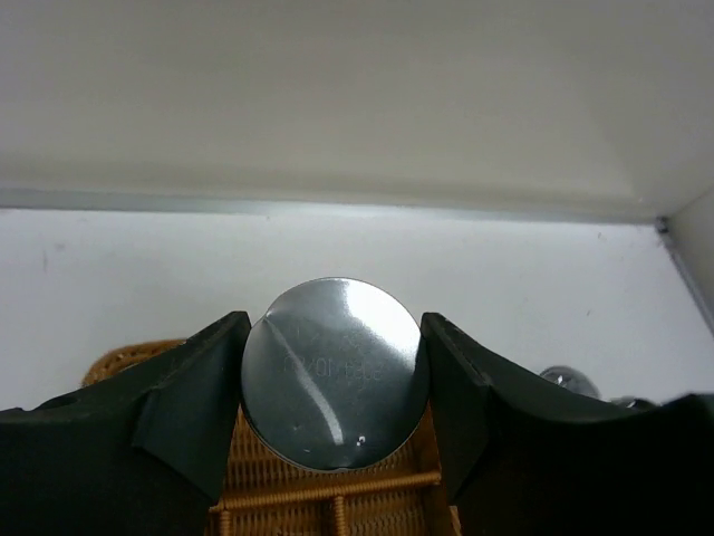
The image puts the tray at 335,497 at a depth of 32.9 cm.
The image puts the spot at 495,132 at a depth of 47.0 cm.
The image puts the spot at 604,318 at a depth of 54.9 cm.
The image puts the spot at 305,278 at a depth of 48.2 cm.
The image puts the spot at 127,82 at a depth of 36.6 cm.
The image puts the spot at 285,493 at a depth of 32.2 cm.
In camera coordinates, the spot at 42,394 has a depth of 37.1 cm.
The z-distance from the camera to the spot at 223,344 is 12.1 cm.
